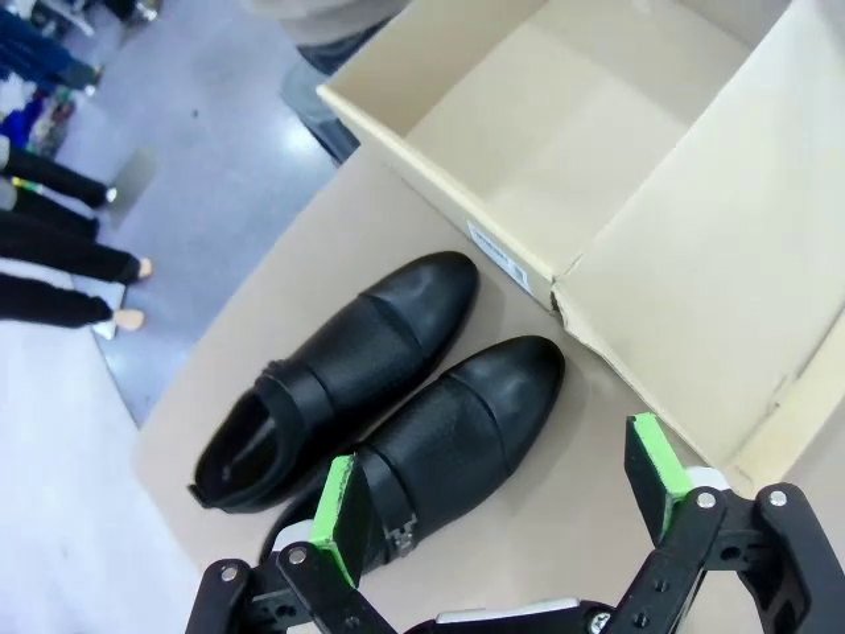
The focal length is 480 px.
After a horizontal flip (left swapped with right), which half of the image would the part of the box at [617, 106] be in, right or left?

Left

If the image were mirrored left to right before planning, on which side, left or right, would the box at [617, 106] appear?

Left

